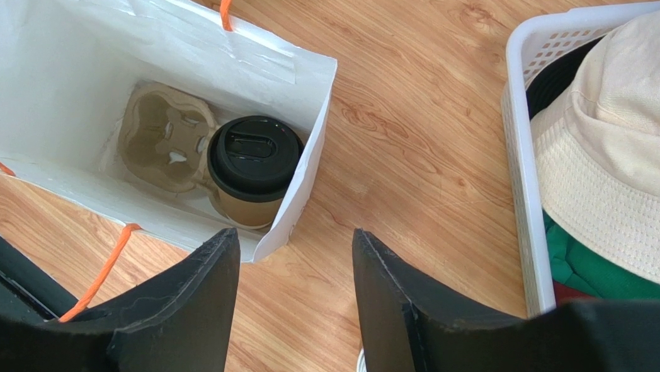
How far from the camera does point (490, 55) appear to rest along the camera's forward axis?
0.50 m

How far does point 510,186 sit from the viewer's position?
48.4 cm

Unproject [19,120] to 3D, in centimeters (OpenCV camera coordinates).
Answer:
(-22.5, -4.7, 27.5)

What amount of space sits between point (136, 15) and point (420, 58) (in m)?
0.34

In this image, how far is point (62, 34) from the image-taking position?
28.5cm

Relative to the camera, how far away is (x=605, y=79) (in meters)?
0.34

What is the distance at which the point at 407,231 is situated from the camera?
0.47 m

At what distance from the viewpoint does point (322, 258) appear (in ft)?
1.51

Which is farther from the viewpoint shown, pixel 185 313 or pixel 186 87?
pixel 186 87

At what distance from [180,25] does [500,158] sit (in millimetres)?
383

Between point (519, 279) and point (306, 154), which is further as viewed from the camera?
point (519, 279)

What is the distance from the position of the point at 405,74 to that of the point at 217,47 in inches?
11.46

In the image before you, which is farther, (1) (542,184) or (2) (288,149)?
(1) (542,184)

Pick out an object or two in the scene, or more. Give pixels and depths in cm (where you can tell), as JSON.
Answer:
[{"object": "takeout coffee", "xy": [256, 160], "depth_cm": 34.6}, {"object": "cream bucket hat", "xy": [626, 155], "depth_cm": 33.2}, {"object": "white basket", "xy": [519, 155]}, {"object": "pulp cup carrier", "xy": [164, 137], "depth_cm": 46.0}]

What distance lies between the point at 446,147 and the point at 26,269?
51.4cm

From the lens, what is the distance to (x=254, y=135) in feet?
1.17

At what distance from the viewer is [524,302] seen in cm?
46.7

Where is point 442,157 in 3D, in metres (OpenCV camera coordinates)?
(0.129, -0.032, 0.484)
